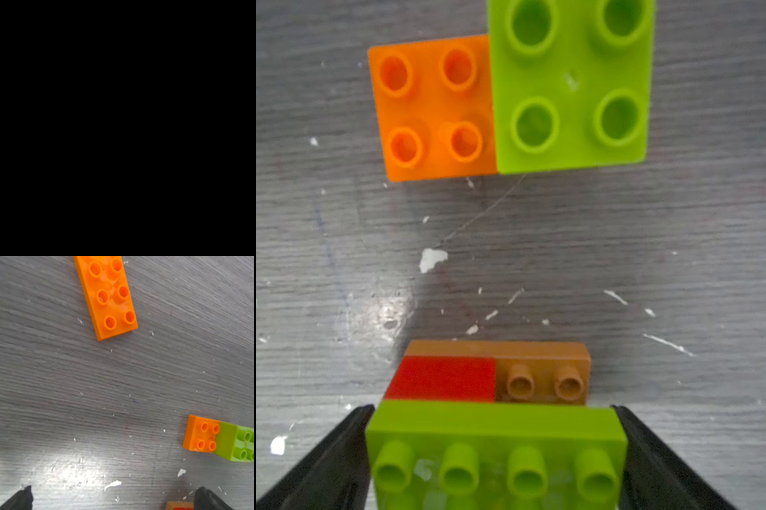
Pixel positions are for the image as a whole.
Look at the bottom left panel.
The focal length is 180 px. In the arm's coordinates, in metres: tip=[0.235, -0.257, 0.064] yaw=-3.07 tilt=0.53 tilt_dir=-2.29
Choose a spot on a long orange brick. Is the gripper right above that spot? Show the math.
Long orange brick: at (106, 293)
Spot straight below the gripper: (86, 462)
Offset right in the picture ≈ 0.011 m
Offset up in the picture ≈ 0.115 m
Picture right, in the arm's axes = (cos(yaw), sin(yaw)) = (cos(-3.07), sin(-3.07)) = (-0.997, -0.072)
Picture up, in the arm's axes = (-sin(yaw), cos(yaw)) = (0.072, -0.997)
Move = offset right × picture right + offset up × picture up = 0.011 × (-0.997, -0.072) + 0.115 × (0.072, -0.997) = (-0.003, -0.115) m
Target = tip + move = (0.235, -0.257) + (-0.003, -0.115) = (0.232, -0.372) m
Distance to move = √((-0.003)² + (-0.115)²) = 0.115 m
Lined up (within 0.02 m)? 0.115 ≥ 0.02, so no
